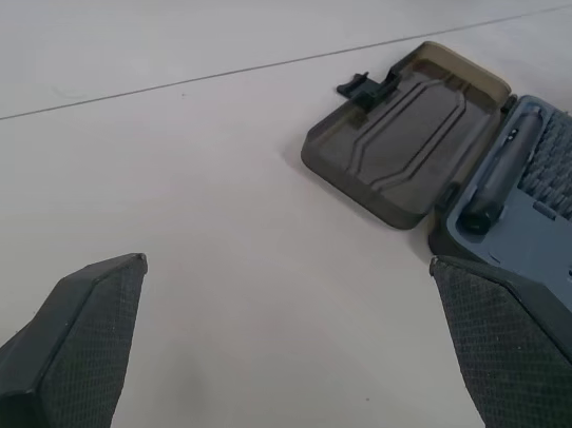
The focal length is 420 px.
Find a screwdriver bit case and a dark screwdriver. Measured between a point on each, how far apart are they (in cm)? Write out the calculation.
Screwdriver bit case: pixel (412, 148), depth ≈ 26.4 cm
Dark screwdriver: pixel (481, 213), depth ≈ 21.5 cm
Gap in the image plane ≈ 4.8 cm
Depth gap = 26.4 − 21.5 = 4.9 cm
Straight-line distance = √(gap in the image plane² + depth gap²) = √(4.8² + 4.9²) = 6.9 cm
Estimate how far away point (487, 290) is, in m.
0.08
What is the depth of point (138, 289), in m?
0.10
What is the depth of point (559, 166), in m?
0.27
